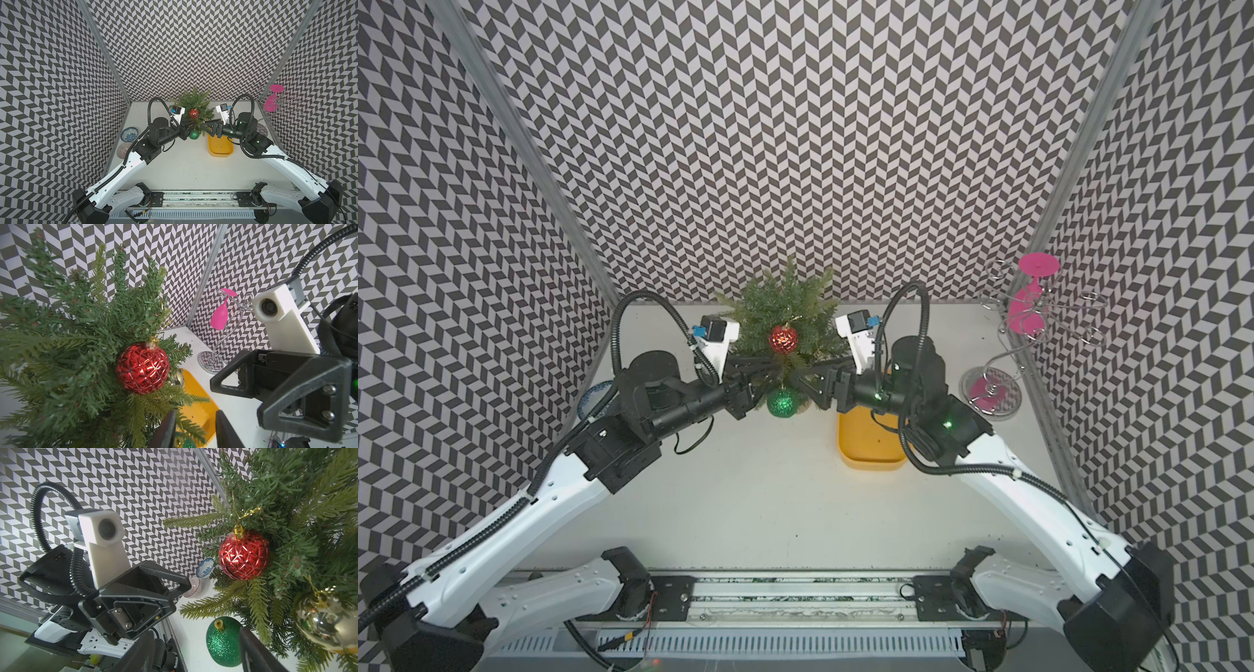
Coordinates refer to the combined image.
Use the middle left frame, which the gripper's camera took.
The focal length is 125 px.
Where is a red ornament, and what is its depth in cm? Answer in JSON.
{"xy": [143, 367], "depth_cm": 12.0}
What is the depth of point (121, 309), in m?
0.14
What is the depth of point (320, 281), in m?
0.46
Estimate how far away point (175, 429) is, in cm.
8.4
